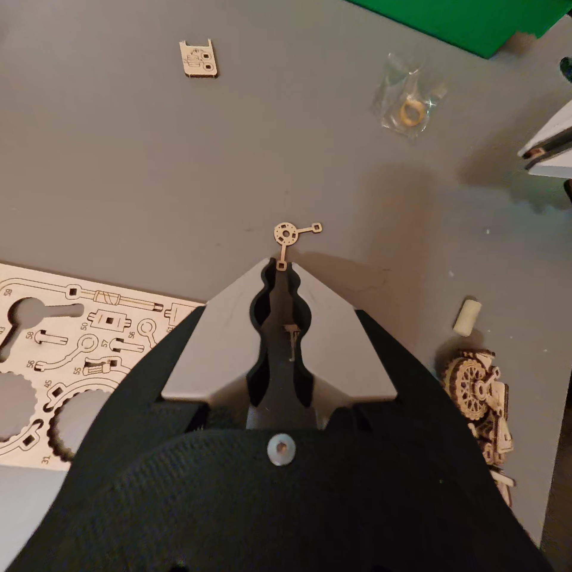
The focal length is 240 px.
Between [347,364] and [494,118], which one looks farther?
[494,118]

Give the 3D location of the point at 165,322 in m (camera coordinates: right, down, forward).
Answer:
(-0.068, 0.020, 0.135)

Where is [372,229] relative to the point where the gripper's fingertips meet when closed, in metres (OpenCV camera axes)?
(0.062, -0.026, 0.020)

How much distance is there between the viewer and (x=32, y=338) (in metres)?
0.122

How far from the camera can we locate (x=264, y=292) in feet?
0.343

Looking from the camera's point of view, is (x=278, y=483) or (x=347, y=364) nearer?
(x=278, y=483)

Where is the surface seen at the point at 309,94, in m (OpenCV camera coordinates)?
(0.018, -0.146, 0.184)

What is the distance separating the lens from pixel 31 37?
15.2 cm

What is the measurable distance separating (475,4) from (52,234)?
348mm

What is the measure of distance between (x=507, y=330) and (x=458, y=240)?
0.246 ft

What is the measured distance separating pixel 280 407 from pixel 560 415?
0.661ft

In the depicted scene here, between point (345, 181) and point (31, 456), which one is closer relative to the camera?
point (31, 456)

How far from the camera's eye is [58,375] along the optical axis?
12.1 cm

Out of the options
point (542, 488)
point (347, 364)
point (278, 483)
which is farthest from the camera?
point (542, 488)

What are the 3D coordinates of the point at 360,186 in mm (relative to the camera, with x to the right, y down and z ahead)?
(55, -74, 177)

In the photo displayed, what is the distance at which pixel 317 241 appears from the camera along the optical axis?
0.163 metres

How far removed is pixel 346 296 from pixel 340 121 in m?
0.136

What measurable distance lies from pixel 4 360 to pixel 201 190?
13.6 centimetres

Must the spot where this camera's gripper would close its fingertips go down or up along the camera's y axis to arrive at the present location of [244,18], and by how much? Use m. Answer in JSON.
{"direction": "up", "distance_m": 0.192}

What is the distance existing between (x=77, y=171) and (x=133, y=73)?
0.079 metres

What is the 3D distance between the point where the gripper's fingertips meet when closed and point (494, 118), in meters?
0.238

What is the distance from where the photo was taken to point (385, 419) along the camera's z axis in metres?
0.060

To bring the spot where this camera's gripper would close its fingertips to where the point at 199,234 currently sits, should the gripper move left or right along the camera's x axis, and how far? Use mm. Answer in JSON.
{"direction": "left", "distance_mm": 54}

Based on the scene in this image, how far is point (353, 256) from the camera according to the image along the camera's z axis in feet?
0.543

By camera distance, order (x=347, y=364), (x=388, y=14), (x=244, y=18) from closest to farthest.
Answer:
(x=347, y=364)
(x=244, y=18)
(x=388, y=14)

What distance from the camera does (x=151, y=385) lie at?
6.7 cm

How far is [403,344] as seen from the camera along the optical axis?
0.160 metres
